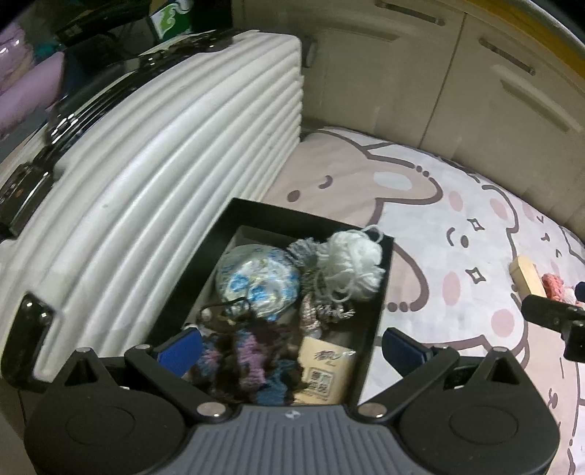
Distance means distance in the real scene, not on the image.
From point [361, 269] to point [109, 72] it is 0.345 meters.
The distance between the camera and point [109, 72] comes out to 0.195 meters.
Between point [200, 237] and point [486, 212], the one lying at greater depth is point [486, 212].
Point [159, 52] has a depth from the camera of 0.208 meters.
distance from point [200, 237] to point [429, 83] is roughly 0.421 meters
